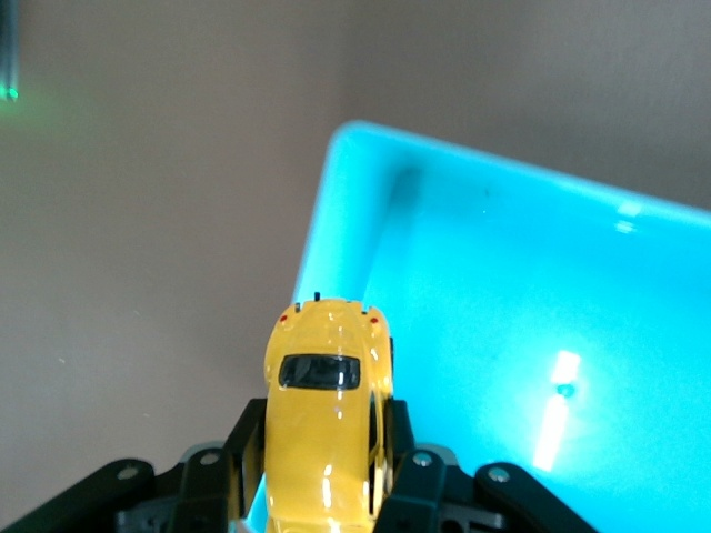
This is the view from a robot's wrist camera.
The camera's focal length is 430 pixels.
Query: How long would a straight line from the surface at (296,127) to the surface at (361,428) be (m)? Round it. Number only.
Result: 0.24
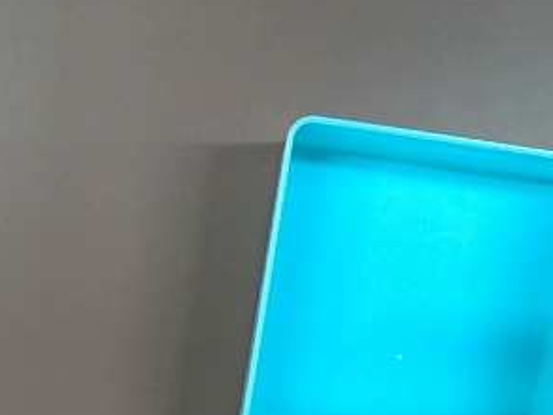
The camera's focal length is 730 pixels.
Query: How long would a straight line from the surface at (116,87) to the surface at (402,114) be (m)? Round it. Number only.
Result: 0.21
